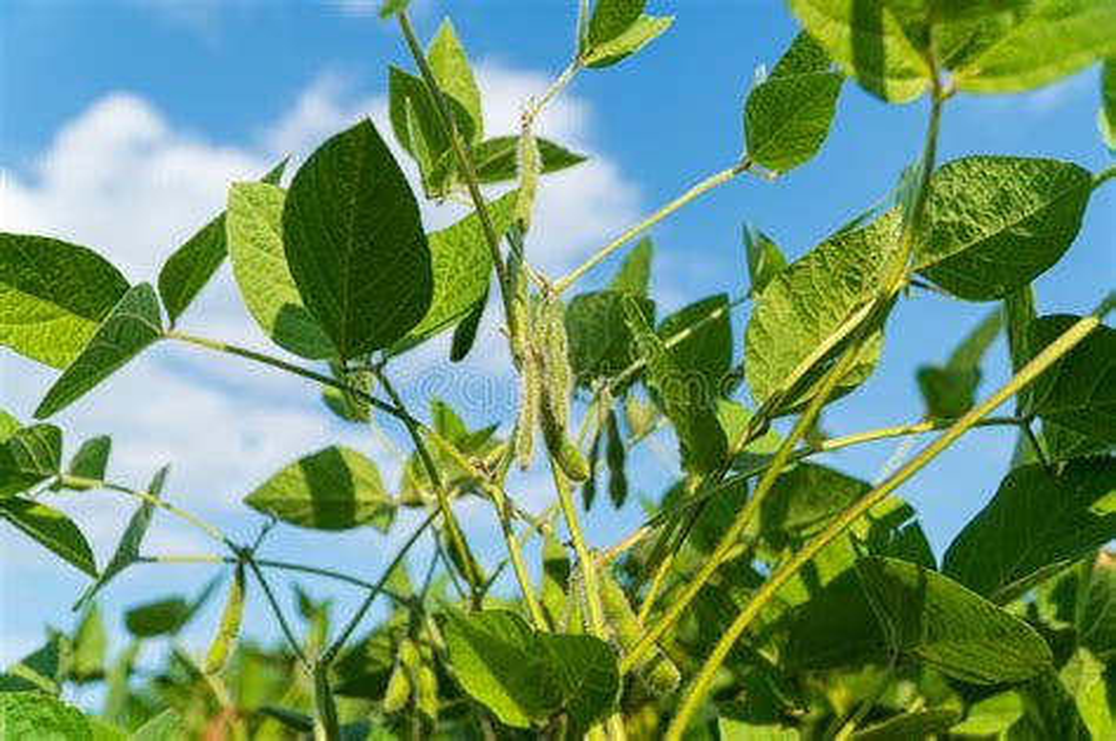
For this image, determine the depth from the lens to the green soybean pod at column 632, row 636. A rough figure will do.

0.64 m

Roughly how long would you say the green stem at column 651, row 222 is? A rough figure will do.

0.10 m

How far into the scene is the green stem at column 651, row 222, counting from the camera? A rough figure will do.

0.76 m

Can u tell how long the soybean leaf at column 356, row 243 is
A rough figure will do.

0.08 m

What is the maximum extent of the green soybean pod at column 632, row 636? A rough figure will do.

0.05 m

